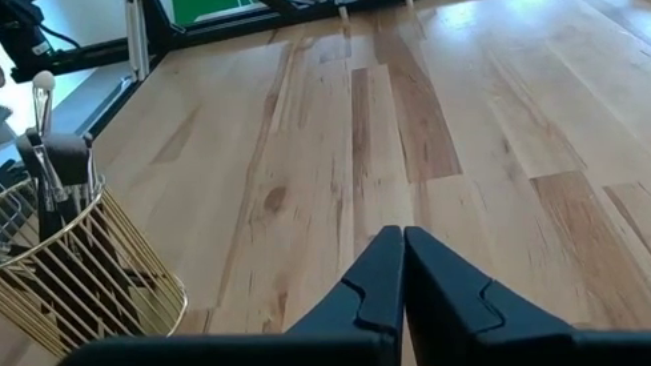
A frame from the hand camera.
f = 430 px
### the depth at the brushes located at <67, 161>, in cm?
~23.4 cm

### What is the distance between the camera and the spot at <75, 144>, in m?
~0.237 m

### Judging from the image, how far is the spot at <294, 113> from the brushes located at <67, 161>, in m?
~0.267 m

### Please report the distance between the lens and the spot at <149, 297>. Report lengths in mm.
~274 mm

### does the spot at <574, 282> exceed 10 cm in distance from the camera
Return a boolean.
true

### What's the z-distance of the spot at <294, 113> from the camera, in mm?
~473 mm

